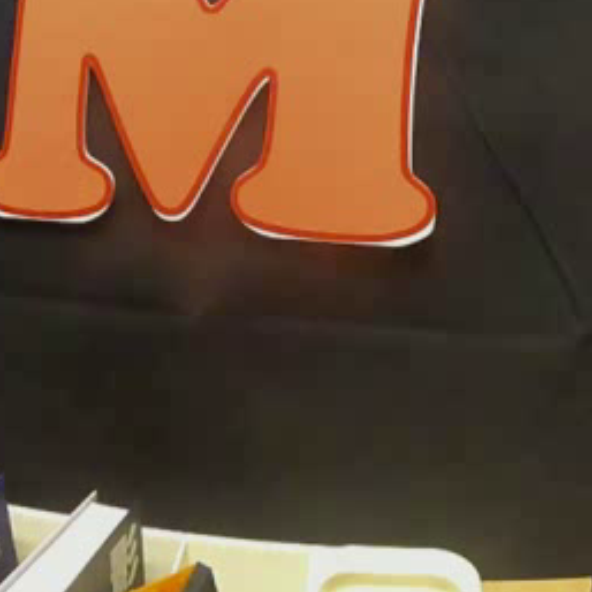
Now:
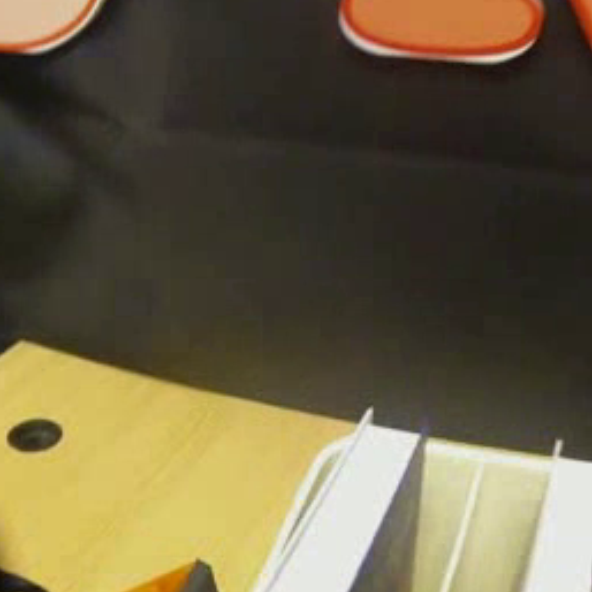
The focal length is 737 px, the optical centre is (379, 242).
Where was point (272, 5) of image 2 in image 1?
out of view
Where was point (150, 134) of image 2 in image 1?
out of view
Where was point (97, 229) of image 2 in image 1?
out of view
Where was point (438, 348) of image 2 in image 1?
[78, 467]
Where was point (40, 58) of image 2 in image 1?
out of view
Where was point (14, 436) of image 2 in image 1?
out of view
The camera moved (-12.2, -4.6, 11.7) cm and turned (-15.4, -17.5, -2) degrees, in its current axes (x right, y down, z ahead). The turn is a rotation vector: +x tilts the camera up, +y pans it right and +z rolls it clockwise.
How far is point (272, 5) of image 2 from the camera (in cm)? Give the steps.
Match in image 1: out of view, so can't triangulate
Depth ≈ 44.2 cm
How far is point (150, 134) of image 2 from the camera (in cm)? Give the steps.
Match in image 1: out of view, so can't triangulate
Depth ≈ 53.3 cm
